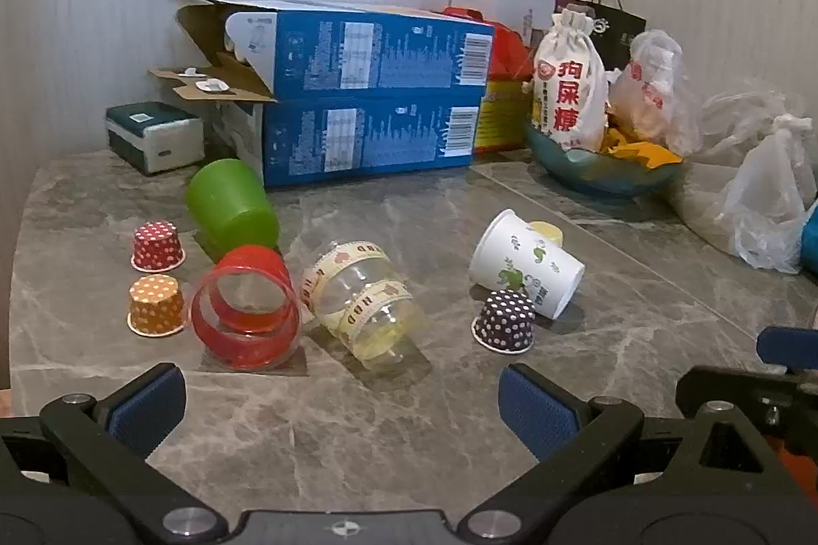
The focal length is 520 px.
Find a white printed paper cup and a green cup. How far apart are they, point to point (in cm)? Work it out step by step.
White printed paper cup: at (515, 255), depth ≈ 38.0 cm
Green cup: at (227, 202), depth ≈ 42.1 cm
Gap in the image plane ≈ 23.1 cm
Depth gap = 42.1 − 38.0 = 4.1 cm
Distance = √(gap in the image plane² + depth gap²) = √(23.1² + 4.1²) = 23.5 cm
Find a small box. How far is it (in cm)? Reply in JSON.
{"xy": [154, 136], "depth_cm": 58.2}
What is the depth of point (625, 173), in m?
0.57
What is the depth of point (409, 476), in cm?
26.0
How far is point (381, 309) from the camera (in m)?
0.31
